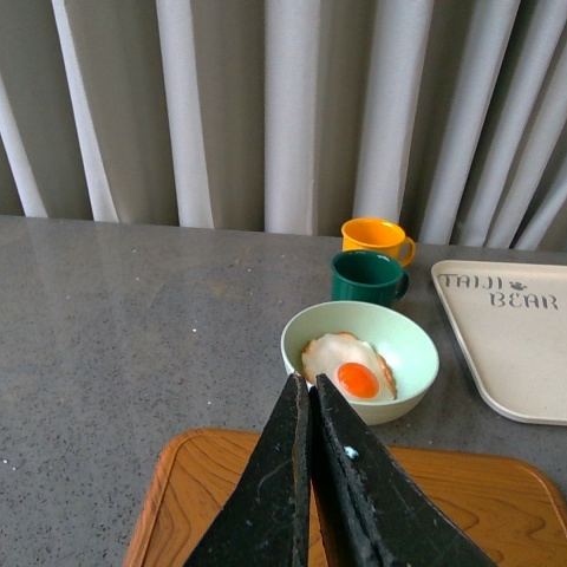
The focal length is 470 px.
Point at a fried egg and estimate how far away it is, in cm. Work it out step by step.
Position in the image: (356, 369)
Edges: (306, 346), (395, 387)
Size in pixels = √((395 − 306)² + (387 − 346)²) = 98 px
Real size ≈ 8.5 cm
Depth = focal length × real size ÷ size in pixels = 470 × 8.5 ÷ 98 = 40.8 cm
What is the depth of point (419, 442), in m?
0.374
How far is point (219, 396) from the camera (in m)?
0.412
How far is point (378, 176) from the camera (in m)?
0.622
